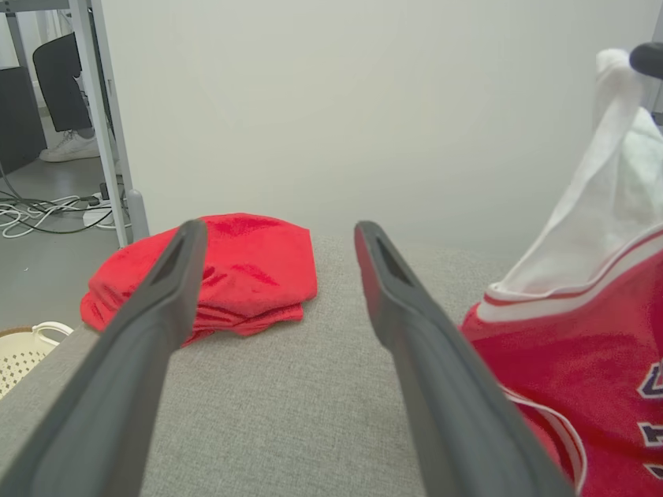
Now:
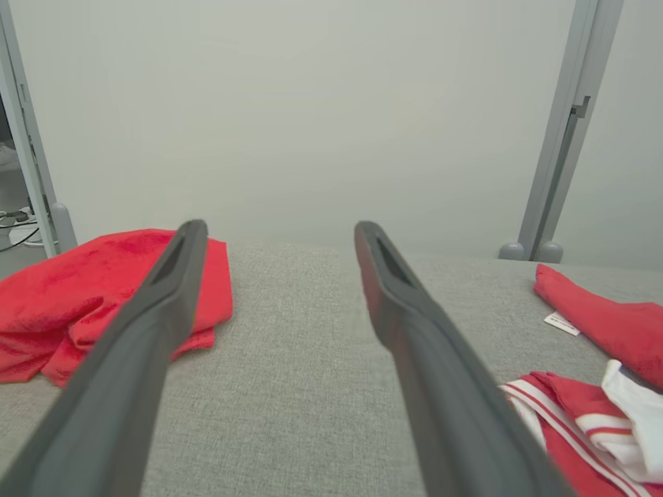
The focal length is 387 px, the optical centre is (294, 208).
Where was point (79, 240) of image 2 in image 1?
[152, 224]
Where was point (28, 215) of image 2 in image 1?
[100, 200]
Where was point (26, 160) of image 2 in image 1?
[105, 149]
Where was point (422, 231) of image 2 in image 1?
[485, 233]
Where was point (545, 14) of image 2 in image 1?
[627, 18]
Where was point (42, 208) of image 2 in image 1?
[117, 194]
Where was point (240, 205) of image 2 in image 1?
[303, 198]
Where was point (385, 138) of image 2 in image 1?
[452, 138]
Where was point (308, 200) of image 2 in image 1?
[370, 196]
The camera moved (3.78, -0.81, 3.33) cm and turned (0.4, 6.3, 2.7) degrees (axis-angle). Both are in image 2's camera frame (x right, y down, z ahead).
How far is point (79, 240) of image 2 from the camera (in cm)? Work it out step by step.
Same point in image 1: (152, 224)
Lens distortion: small
Corrected for the turn = (152, 224) rotated by (-0.4, -6.3, -2.7) degrees = (102, 236)
Disparity in x = 102 - 79 = 23 px
Pixels from centre = 102 - 294 = -192 px
Depth = (focal length * move right - pixels from centre * move ahead) / disparity = (387 * 3.78 - (-192) * 3.33) / 23 = (1462.86 - (-639.36)) / 23 = 2102.22 / 23 = 91.4 cm
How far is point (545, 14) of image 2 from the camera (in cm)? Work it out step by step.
Same point in image 1: (627, 18)
Lens distortion: too large to triangulate
Depth by eye: about 55.1 cm
